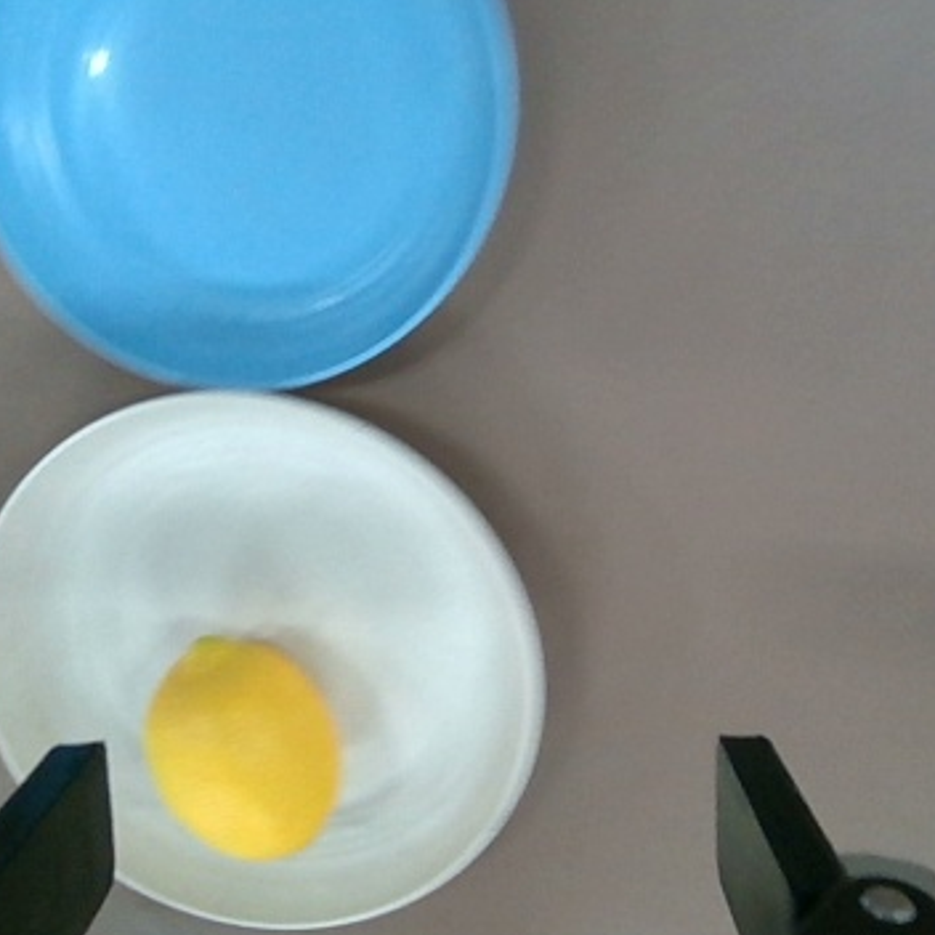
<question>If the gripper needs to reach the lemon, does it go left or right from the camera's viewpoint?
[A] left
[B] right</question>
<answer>[A] left</answer>
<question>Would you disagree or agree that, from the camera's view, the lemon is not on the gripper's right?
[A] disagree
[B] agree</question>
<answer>[B] agree</answer>
